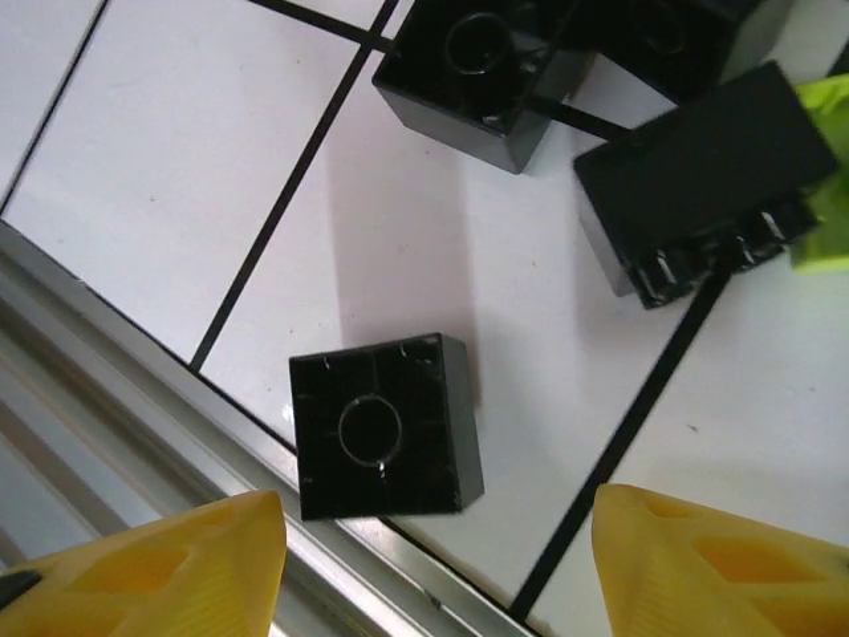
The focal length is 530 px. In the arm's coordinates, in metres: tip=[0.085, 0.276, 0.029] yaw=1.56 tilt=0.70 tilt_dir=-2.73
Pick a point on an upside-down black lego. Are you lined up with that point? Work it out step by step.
Upside-down black lego: at (385, 442)
Where the gripper would land, going straight down: (435, 517)
Offset right in the picture: about -0.010 m
Offset up in the picture: about 0.014 m
Picture right, in the arm's axes = (cos(yaw), sin(yaw)) = (cos(1.56), sin(1.56)) = (0.011, 1.000)
Picture up, in the arm's axes = (-sin(yaw), cos(yaw)) = (-1.000, 0.011)
Move = offset right * picture right + offset up * picture up = -0.010 * (0.011, 1.000) + 0.014 * (-1.000, 0.011) = (-0.014, -0.010) m
Goal = tip + move = (0.085, 0.276) + (-0.014, -0.010) = (0.071, 0.266) m
Length of the move = sqrt((-0.014)^2 + (-0.010)^2) = 0.017 m
Lined up (within 0.02 m)? 0.017 < 0.02, so yes
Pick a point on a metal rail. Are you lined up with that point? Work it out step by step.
Metal rail: at (93, 398)
Where the gripper would land, going straight down: (435, 517)
Offset right in the picture: about -0.109 m
Offset up in the picture: about 0.024 m
Picture right, in the arm's axes = (cos(yaw), sin(yaw)) = (cos(1.56), sin(1.56)) = (0.011, 1.000)
Picture up, in the arm's axes = (-sin(yaw), cos(yaw)) = (-1.000, 0.011)
Move = offset right * picture right + offset up * picture up = -0.109 * (0.011, 1.000) + 0.024 * (-1.000, 0.011) = (-0.025, -0.109) m
Goal = tip + move = (0.085, 0.276) + (-0.025, -0.109) = (0.060, 0.167) m
Length of the move = sqrt((-0.025)^2 + (-0.109)^2) = 0.112 m
Lined up (within 0.02 m)? 0.112 >= 0.02, so no
